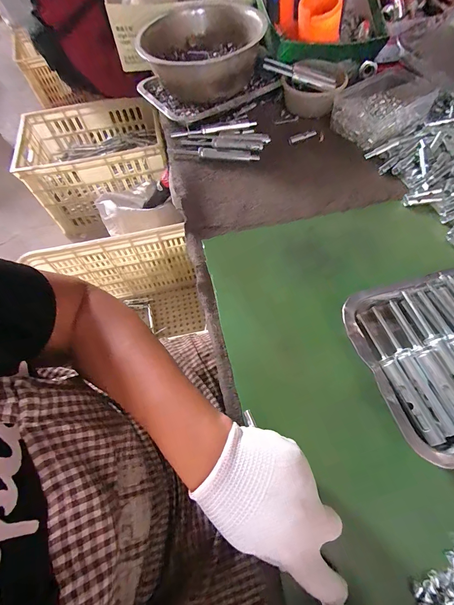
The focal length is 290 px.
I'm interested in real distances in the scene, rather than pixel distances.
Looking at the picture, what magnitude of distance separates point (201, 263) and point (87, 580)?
0.327m

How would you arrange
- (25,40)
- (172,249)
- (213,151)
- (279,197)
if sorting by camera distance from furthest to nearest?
(25,40) → (172,249) → (213,151) → (279,197)

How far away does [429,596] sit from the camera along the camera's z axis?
21.8 centimetres

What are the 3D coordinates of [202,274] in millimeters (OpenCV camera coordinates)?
(-32, -36, 392)

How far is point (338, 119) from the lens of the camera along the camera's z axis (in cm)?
51.7

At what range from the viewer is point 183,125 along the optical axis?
53.5 centimetres

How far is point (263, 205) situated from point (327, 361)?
250mm

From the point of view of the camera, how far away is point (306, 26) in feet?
1.775

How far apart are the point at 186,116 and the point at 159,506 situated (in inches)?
24.04

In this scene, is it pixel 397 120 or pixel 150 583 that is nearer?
pixel 150 583

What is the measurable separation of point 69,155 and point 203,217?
1.085 metres

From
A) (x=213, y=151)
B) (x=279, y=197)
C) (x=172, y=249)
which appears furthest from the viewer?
(x=172, y=249)

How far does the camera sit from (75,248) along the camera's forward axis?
0.824 meters

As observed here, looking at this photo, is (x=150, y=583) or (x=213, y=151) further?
(x=213, y=151)

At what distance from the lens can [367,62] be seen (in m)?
0.583

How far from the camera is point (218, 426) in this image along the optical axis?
0.229 m

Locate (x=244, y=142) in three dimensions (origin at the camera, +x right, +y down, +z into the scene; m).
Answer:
(0.031, -0.278, 0.516)

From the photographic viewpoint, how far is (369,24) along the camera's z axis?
58.8cm

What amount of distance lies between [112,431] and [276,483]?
151 millimetres

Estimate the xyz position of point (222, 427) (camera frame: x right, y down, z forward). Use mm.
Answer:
(-3, 102, 229)

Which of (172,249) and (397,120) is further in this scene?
(172,249)

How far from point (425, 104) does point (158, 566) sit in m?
0.763

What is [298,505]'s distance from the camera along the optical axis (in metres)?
0.200
